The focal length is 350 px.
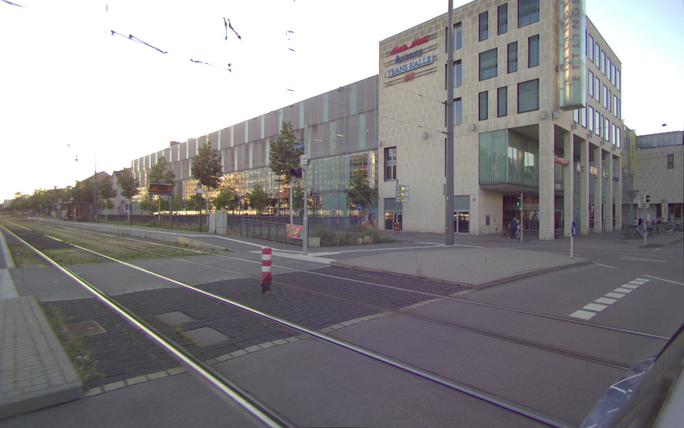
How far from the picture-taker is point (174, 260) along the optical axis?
35.9 ft

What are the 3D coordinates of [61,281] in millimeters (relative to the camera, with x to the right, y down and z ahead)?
(-5819, 1454, 7448)

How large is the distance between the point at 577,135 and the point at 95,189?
6349 centimetres

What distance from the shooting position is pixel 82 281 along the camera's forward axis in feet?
24.7

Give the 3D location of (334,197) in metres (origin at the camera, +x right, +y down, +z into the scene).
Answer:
(-0.42, -1.54, 45.74)

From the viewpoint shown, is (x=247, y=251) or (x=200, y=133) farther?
(x=200, y=133)

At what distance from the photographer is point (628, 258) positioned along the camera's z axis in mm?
13437

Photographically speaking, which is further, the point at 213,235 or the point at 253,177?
the point at 253,177

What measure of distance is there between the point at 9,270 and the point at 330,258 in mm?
8120

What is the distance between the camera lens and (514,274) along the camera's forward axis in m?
8.12

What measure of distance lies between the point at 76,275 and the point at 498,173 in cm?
3083

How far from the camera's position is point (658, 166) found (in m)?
64.8

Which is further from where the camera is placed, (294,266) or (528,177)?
(528,177)

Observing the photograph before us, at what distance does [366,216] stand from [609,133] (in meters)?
28.6

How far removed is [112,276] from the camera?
26.4 feet

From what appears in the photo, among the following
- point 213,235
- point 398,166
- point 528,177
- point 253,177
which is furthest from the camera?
point 253,177

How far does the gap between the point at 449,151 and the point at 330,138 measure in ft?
94.4

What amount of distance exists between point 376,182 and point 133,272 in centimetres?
3395

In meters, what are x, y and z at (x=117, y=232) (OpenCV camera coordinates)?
(-15.75, 1.52, 25.25)

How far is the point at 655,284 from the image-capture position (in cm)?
762

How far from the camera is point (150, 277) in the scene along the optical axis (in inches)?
315

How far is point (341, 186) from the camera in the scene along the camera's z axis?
4481 cm

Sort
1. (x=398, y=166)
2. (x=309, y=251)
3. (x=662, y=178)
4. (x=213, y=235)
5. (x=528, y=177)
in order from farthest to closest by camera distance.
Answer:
(x=662, y=178)
(x=398, y=166)
(x=528, y=177)
(x=213, y=235)
(x=309, y=251)
